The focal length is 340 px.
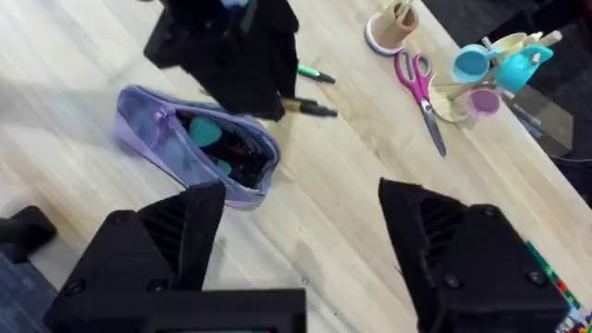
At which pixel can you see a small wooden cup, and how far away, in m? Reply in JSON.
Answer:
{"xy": [390, 29], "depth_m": 0.571}

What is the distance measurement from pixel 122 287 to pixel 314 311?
1.399ft

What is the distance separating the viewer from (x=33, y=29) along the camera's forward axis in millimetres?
449

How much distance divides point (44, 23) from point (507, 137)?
2.610 ft

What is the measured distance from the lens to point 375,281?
0.52 metres

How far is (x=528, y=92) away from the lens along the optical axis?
187.6cm

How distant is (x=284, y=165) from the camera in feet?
1.70

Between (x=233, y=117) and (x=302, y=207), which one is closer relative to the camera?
(x=233, y=117)

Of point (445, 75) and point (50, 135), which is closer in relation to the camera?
point (50, 135)

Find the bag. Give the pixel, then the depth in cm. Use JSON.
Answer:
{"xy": [199, 153], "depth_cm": 38.5}

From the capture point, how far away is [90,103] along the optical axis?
0.45 meters

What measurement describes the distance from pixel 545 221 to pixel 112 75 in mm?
790

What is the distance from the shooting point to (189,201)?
0.497 feet

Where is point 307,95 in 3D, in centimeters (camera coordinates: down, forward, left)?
(-10.8, 55.5, -1.2)

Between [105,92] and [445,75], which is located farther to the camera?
[445,75]

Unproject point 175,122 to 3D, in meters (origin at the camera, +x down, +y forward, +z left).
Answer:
(-0.045, 0.385, 0.142)

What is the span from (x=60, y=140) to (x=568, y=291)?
0.85 metres

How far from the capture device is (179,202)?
15.0 cm

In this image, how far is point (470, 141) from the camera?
640 millimetres
